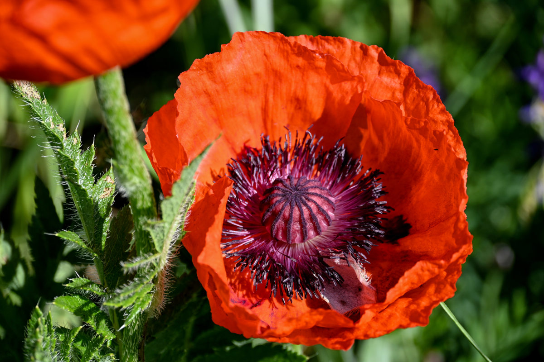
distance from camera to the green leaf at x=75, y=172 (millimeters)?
approx. 228 mm
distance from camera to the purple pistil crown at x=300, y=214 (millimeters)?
approx. 292 mm
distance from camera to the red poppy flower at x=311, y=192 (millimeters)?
approx. 298 mm
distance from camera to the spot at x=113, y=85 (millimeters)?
approx. 210 mm
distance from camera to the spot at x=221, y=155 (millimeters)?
approx. 302 mm
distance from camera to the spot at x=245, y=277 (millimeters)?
approx. 283 mm
